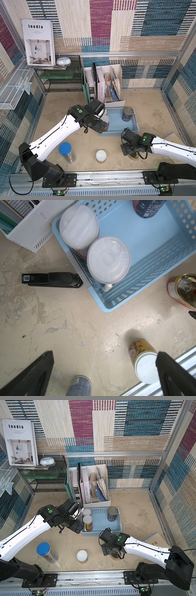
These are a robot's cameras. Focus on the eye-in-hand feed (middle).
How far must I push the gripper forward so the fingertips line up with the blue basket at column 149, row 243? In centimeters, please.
25.8

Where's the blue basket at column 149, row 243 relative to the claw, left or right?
right

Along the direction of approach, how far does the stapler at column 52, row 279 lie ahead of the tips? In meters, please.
0.177

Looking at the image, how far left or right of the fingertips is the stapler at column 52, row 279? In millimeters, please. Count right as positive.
-122

